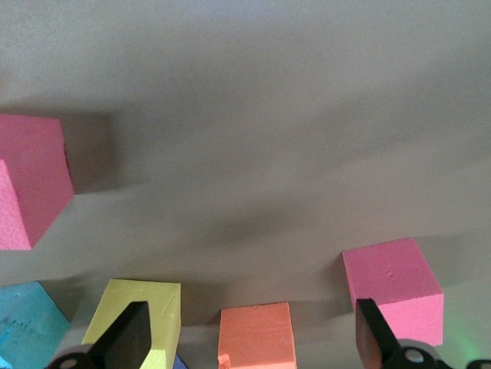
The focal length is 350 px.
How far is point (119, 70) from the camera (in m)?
0.213
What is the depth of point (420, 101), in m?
0.231
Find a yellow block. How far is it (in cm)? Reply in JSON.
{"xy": [160, 295], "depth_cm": 29.1}
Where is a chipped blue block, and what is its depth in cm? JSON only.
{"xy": [25, 326], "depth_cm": 27.6}
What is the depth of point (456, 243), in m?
0.295
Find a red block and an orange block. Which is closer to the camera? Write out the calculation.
Red block: at (27, 181), depth ~ 19.8 cm
Orange block: at (257, 358), depth ~ 27.7 cm
Depths: 19.8 < 27.7
Closer: red block
